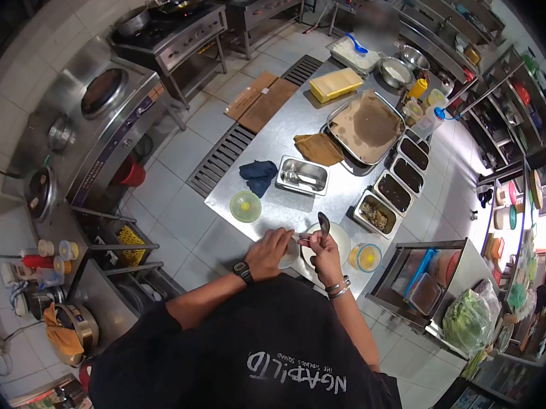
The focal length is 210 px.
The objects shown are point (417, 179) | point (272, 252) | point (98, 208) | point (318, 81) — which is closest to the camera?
point (272, 252)

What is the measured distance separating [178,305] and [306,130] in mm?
757

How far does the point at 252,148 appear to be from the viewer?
78.7cm

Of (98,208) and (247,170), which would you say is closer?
(247,170)

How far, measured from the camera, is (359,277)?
70.8 centimetres

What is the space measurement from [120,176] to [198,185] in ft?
2.015

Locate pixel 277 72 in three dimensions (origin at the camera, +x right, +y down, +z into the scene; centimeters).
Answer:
(5.2, -121.3, 164.8)

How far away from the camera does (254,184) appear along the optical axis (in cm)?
74.4

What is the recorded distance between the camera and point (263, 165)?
2.469 ft

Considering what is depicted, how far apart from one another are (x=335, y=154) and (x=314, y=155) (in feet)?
0.289

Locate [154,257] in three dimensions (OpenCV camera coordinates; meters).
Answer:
(-0.913, 0.408, 1.399)

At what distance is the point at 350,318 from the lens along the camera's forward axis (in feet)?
1.317

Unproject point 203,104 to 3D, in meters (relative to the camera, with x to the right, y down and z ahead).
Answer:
(-0.599, -0.881, 1.614)

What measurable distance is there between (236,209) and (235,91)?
1.397 metres

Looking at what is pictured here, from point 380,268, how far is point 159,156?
1.995m

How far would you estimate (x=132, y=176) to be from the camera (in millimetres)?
1324

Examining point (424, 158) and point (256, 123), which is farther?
point (256, 123)

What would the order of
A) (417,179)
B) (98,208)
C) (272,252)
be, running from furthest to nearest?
(98,208)
(417,179)
(272,252)

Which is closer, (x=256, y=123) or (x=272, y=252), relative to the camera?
(x=272, y=252)

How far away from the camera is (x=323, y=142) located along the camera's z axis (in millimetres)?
783

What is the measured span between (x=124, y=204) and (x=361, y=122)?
69.52 inches

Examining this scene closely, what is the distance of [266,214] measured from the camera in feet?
2.456

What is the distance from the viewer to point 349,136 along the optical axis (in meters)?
0.800
